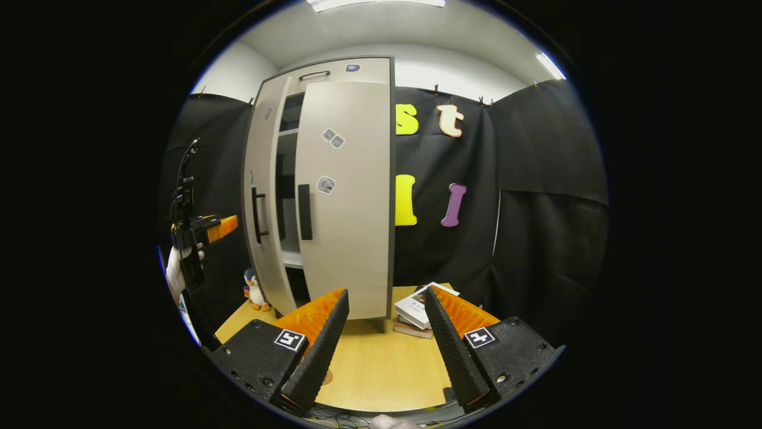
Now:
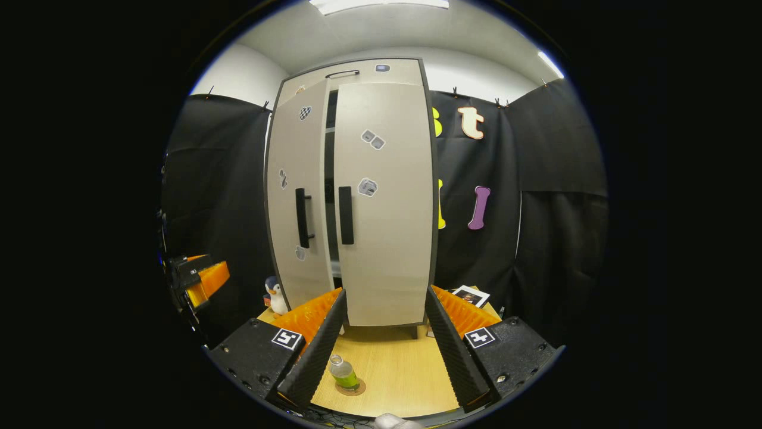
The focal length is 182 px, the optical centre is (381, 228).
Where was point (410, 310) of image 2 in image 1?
[374, 304]
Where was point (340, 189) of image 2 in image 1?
[300, 187]
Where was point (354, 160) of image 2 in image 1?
[314, 158]
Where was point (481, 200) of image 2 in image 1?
[456, 198]
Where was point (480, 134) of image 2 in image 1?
[458, 132]
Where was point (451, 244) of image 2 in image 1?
[423, 241]
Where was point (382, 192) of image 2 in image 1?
[340, 190]
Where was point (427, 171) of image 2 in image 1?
[384, 169]
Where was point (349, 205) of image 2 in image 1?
[308, 202]
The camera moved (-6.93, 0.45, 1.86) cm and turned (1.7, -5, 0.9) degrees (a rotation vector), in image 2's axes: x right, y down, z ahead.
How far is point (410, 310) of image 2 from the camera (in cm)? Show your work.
In image 1: (374, 304)
Lens distortion: too large to triangulate
Depth ≈ 51.3 cm
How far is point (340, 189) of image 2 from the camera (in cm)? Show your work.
In image 1: (300, 187)
Lens distortion: too large to triangulate
Depth ≈ 41.7 cm
